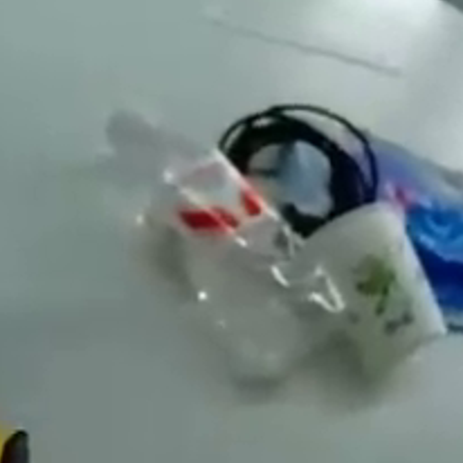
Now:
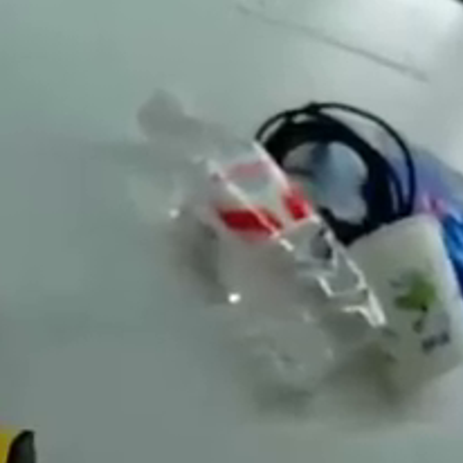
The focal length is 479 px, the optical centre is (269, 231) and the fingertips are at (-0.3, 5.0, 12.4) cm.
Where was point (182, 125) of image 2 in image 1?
[146, 135]
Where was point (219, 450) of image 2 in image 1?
[194, 440]
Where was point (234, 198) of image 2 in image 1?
[188, 200]
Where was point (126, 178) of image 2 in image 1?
[100, 190]
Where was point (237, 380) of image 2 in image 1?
[210, 375]
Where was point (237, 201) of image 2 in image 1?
[190, 202]
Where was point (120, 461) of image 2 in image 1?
[102, 456]
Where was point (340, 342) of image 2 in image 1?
[309, 331]
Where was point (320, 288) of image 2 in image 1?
[276, 279]
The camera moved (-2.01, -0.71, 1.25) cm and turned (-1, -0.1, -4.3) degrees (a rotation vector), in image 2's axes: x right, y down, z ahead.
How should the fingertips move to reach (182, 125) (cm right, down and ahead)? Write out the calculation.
Match in image 1: (146, 135)
Lens distortion: too large to triangulate
Depth by eye ≈ 27.7 cm
Right of the camera ≈ -5.2 cm
Down from the camera ≈ -6.3 cm
Offset = (right, down, depth) − fingertips = (-5.2, -6.3, 27.7) − (-0.3, 5.0, 12.4) = (-4.9, -11.3, 15.3) cm
If I closed now, would that point be between the fingertips? no
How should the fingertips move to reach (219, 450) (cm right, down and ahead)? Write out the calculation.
Match in image 1: (194, 440)
Lens distortion: too large to triangulate
Depth by eye ≈ 19.8 cm
Right of the camera ≈ -2.3 cm
Down from the camera ≈ 9.8 cm
Offset = (right, down, depth) − fingertips = (-2.3, 9.8, 19.8) − (-0.3, 5.0, 12.4) = (-2.0, 4.8, 7.4) cm
If I closed now, would that point be between the fingertips? no
